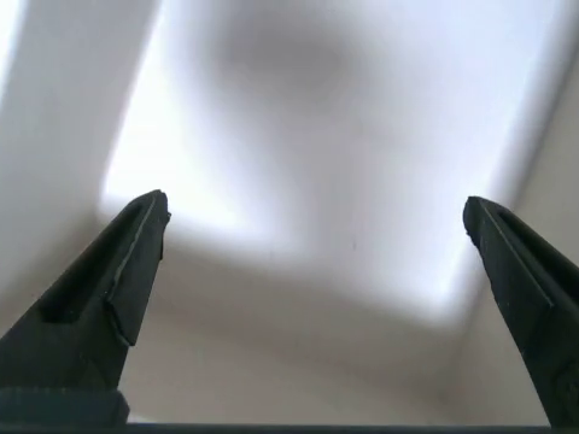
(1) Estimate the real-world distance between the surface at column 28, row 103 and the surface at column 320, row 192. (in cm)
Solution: approximately 20.1 centimeters
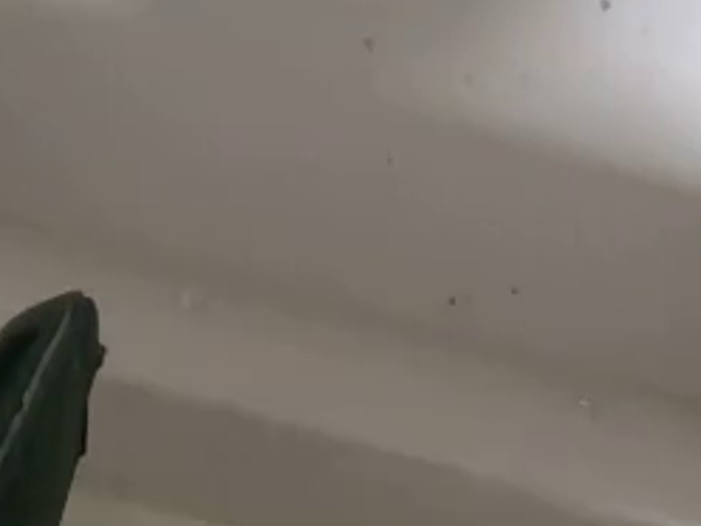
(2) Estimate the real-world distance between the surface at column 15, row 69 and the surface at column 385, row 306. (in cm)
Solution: approximately 12.6 centimeters
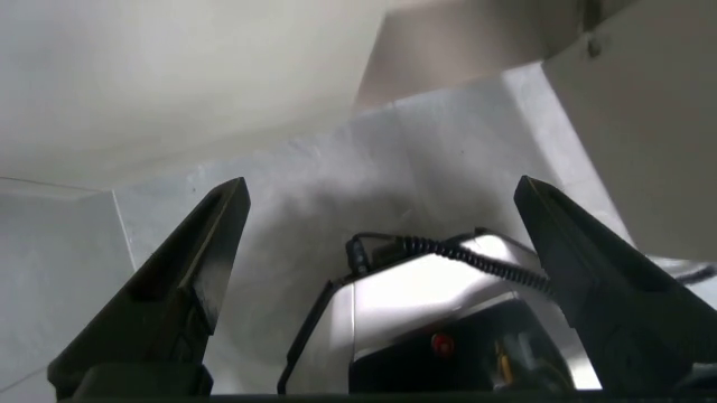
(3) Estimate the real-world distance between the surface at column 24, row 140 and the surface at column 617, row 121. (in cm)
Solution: approximately 70.9 centimeters
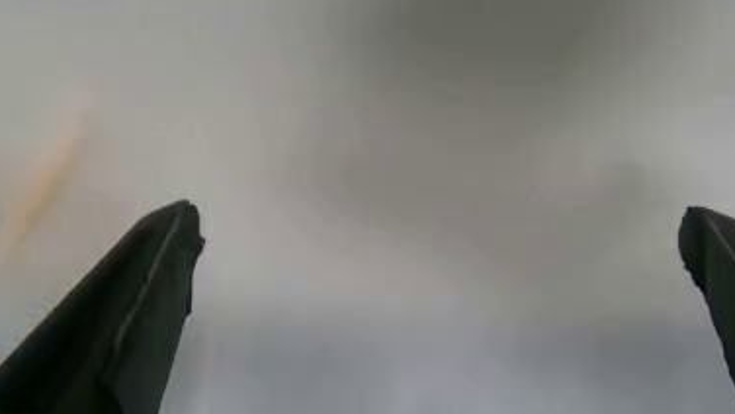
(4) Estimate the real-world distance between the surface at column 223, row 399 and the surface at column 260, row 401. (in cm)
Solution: approximately 6.2 centimeters
